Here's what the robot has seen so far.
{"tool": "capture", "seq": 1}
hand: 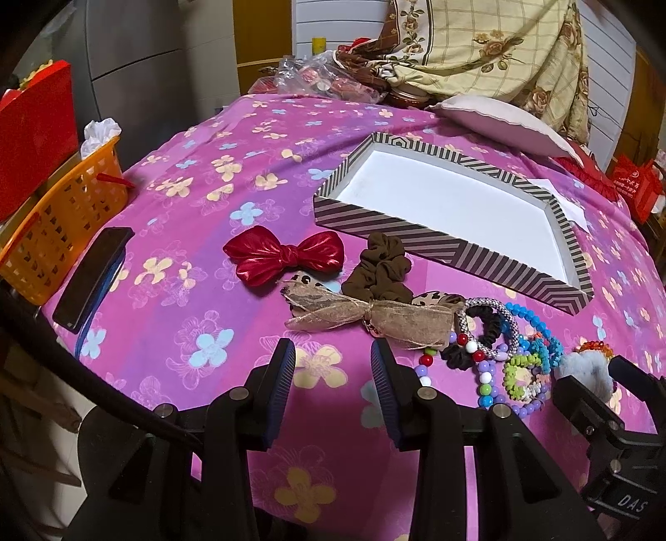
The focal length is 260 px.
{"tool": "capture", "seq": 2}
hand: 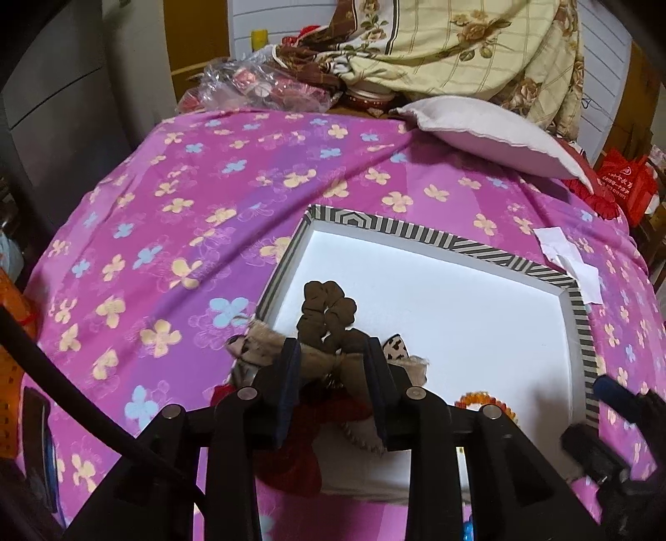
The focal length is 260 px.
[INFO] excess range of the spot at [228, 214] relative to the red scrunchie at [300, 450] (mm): 166
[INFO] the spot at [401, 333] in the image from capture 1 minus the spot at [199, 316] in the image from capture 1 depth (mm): -37
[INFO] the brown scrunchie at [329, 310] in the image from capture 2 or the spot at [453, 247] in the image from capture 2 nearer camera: brown scrunchie at [329, 310] in the image from capture 2
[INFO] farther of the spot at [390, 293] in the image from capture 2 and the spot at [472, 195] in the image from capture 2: spot at [472, 195] in the image from capture 2
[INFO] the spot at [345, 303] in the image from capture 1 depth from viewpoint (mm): 177
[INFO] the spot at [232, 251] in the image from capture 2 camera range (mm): 237
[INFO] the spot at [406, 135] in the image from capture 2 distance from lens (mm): 419
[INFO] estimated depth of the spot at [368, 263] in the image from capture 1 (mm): 209
